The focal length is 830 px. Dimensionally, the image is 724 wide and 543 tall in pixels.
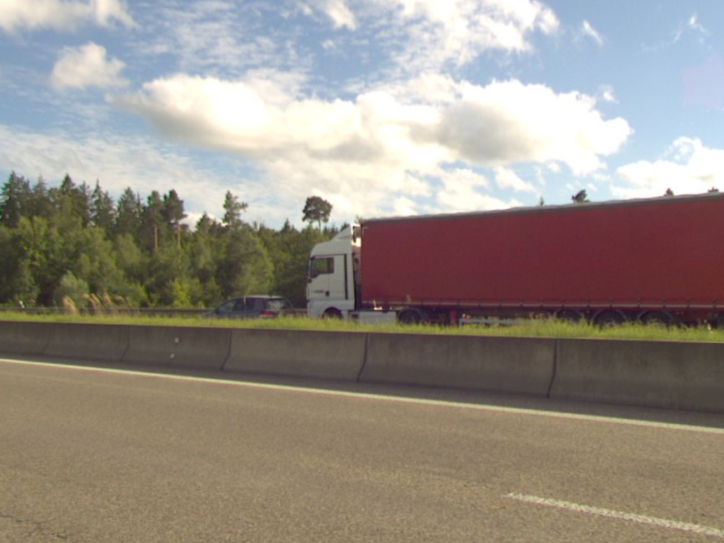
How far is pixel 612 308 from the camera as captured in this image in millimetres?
22612

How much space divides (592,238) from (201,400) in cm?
1459

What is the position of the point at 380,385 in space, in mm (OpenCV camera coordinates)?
(305, 1736, 13004)

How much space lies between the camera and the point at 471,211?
25877 mm

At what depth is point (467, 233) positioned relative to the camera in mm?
25930

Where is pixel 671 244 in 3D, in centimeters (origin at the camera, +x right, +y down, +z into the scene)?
(811, -68, 2161)

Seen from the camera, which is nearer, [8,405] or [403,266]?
[8,405]

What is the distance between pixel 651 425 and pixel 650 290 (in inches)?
552

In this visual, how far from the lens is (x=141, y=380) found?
1469 cm

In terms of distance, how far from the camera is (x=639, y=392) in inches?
405

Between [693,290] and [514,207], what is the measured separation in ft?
19.5

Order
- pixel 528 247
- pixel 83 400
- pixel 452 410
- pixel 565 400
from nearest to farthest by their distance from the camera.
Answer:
1. pixel 452 410
2. pixel 565 400
3. pixel 83 400
4. pixel 528 247

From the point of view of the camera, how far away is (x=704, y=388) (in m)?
9.76

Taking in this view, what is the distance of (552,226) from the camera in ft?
78.5

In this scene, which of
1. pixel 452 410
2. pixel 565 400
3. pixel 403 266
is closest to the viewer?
pixel 452 410

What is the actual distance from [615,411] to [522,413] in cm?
111

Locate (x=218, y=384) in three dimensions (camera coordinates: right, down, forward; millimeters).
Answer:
(-2349, 1812, 13748)

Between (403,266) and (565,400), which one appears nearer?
(565,400)

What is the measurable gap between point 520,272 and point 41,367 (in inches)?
536

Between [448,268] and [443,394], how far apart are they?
14879mm

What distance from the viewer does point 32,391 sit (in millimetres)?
13241

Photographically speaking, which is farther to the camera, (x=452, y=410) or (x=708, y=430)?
(x=452, y=410)

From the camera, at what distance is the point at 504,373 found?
11.7 m
